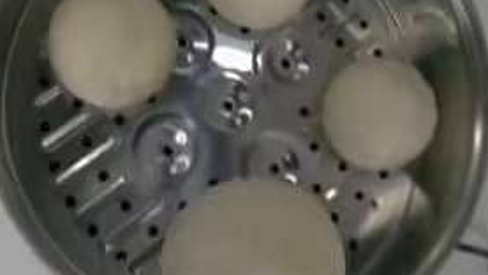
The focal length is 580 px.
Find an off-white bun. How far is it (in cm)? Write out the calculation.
Position in the image: (110, 22)
Edge pixels: (50, 44), (175, 44)
Span in pixels = 175 - 50 = 125 px
True span ≈ 7.4 cm
Distance from the camera = focal length * true span / span in pixels = 580 * 7.4 / 125 = 34.3 cm
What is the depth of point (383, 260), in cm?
37.9
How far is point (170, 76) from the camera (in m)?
0.38
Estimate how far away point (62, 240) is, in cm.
33.9
